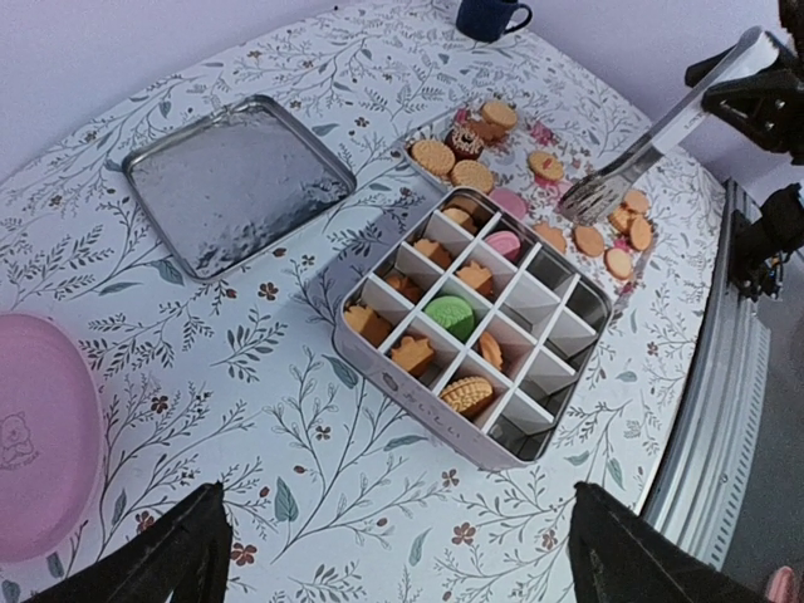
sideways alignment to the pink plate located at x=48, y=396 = Left by 27.5 cm.
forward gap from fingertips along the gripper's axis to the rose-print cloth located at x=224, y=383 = 18.2 cm.
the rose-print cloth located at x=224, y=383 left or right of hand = Left.
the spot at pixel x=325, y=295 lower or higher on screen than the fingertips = Higher.
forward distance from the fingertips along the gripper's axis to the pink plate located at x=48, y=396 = 13.1 cm.
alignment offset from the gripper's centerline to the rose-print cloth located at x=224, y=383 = Left by 13.3 cm, then down by 10.3 cm.
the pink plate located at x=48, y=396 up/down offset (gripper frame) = Down by 9.3 cm.
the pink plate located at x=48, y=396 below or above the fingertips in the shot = Above.
